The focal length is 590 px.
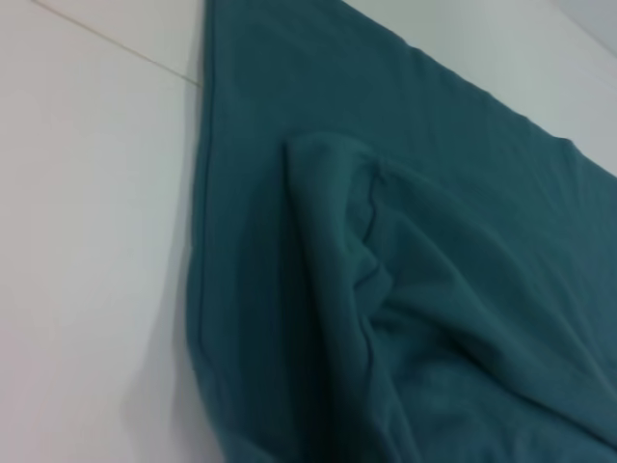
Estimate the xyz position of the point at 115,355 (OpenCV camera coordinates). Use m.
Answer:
(-0.062, 0.040, 0.196)

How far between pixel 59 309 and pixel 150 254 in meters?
0.04

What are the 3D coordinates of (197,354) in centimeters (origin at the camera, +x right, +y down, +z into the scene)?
(-3.8, 4.3, 21.3)

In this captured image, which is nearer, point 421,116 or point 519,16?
point 421,116

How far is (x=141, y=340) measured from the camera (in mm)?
204

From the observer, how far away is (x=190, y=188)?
256 mm

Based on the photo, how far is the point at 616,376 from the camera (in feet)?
1.27

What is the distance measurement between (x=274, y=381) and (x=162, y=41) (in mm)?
180

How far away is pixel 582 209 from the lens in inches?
20.31

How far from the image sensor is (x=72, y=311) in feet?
0.64

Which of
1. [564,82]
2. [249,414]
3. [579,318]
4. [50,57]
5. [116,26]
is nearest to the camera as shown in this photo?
[249,414]

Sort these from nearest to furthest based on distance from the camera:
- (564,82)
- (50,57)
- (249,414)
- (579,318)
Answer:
(249,414) < (50,57) < (579,318) < (564,82)

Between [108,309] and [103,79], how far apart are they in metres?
0.11

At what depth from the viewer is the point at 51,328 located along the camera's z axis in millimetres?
188

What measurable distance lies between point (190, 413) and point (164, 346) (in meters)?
0.03

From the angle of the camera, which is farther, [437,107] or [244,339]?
[437,107]

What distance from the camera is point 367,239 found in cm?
30.6

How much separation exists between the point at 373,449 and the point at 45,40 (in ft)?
0.71

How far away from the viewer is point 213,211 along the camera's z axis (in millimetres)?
249

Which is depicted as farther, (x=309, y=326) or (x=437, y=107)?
(x=437, y=107)

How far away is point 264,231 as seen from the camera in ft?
0.86

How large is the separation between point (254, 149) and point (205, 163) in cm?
3.5

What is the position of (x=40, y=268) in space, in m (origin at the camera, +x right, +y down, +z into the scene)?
(-0.087, 0.011, 0.196)
